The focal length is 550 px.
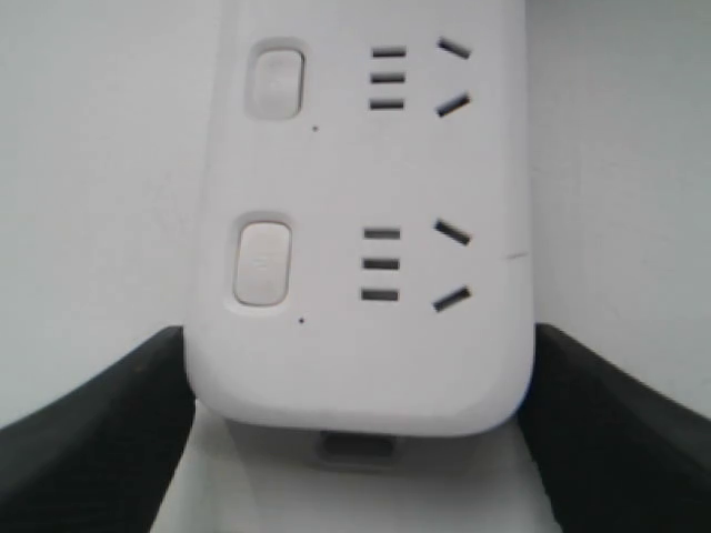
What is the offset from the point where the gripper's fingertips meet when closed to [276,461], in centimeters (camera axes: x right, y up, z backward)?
(-2.0, -2.1, -1.3)

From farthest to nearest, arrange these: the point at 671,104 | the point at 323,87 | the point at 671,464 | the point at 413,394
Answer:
the point at 671,104 > the point at 323,87 > the point at 413,394 > the point at 671,464

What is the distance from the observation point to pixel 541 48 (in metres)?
0.154

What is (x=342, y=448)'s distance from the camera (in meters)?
0.130

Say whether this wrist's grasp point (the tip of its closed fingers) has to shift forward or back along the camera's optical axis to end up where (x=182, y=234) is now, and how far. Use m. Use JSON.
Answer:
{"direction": "forward", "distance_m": 0.030}

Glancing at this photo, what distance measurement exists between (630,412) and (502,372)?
0.024 m

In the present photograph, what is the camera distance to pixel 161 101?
0.527 feet

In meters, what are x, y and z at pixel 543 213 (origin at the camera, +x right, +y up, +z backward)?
(0.049, 0.007, -0.142)

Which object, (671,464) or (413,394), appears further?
(413,394)

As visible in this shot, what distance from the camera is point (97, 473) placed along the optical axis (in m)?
0.081

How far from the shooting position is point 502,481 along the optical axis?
127 millimetres

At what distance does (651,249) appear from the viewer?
0.137 meters

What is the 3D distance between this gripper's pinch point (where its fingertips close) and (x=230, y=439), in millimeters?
39

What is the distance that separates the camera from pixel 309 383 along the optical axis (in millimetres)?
103

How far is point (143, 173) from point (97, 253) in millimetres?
25

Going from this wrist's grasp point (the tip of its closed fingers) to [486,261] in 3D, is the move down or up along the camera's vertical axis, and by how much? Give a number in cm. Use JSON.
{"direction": "up", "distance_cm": 2.8}

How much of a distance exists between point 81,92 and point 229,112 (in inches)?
2.59

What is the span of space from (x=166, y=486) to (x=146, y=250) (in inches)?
2.55

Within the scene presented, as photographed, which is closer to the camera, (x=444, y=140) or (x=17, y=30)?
(x=444, y=140)

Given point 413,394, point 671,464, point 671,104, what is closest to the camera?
point 671,464

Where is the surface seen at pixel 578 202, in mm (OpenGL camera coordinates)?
(58, 10, -142)

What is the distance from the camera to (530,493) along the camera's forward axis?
0.126m

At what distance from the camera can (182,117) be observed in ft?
0.520

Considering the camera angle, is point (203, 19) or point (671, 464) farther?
point (203, 19)

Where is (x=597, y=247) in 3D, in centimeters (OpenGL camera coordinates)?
(6.1, -0.1, -13.9)

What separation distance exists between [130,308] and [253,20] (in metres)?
0.080

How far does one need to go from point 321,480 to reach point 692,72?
0.143 metres
